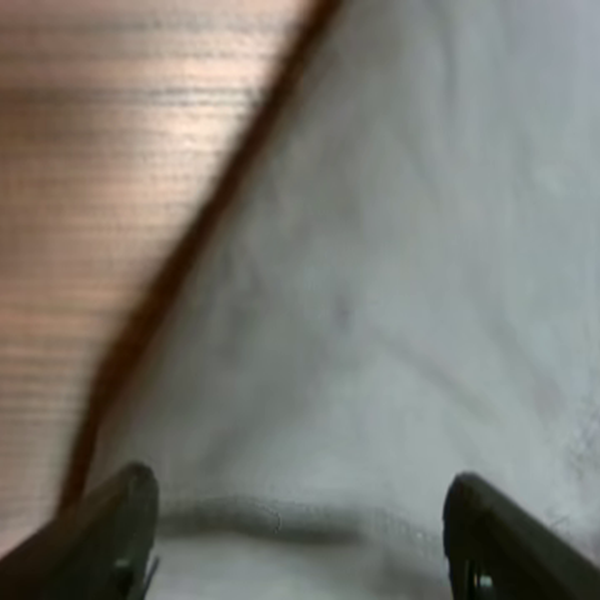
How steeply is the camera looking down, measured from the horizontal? 65°.
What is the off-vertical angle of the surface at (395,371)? 87°.
